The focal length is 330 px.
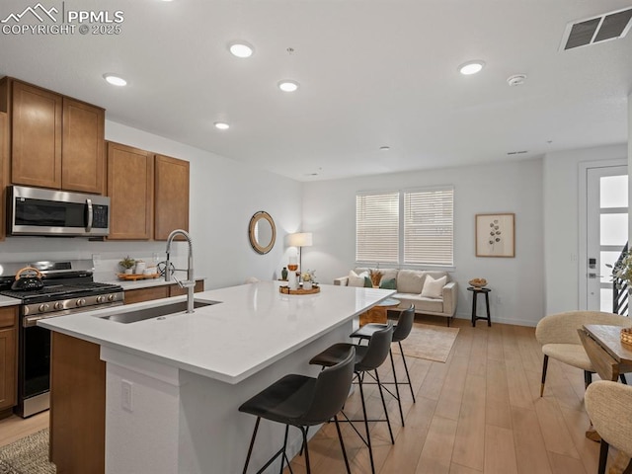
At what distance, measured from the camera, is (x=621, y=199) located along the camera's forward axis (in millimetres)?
4406

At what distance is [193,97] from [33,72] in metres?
1.19

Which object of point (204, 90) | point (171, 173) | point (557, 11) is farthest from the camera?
point (171, 173)

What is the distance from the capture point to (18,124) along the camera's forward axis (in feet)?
9.00

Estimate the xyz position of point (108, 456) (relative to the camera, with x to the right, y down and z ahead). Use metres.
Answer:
(-0.98, 1.03, 1.56)

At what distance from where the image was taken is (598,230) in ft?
14.8

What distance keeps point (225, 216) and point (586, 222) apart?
524 centimetres

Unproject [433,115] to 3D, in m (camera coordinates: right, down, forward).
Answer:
(1.23, -1.28, 3.49)

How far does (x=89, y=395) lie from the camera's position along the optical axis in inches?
65.4

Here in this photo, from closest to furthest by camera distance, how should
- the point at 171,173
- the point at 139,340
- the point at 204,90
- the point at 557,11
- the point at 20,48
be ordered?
the point at 139,340
the point at 557,11
the point at 20,48
the point at 204,90
the point at 171,173

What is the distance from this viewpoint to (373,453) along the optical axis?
2.16 metres

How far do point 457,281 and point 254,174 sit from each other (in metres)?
4.14

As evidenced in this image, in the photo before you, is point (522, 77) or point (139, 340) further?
point (522, 77)

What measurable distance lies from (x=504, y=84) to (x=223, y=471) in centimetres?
335

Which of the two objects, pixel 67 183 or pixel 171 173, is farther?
pixel 171 173

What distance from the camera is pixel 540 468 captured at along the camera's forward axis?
6.72ft

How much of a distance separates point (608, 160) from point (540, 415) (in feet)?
12.3

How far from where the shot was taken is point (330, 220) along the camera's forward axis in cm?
730

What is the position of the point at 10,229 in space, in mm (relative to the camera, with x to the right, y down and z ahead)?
(-2485, -60, 2711)

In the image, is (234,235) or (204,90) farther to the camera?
(234,235)

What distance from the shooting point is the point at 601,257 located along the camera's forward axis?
14.8 feet

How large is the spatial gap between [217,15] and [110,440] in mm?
2319

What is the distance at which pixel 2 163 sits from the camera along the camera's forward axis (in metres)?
2.66
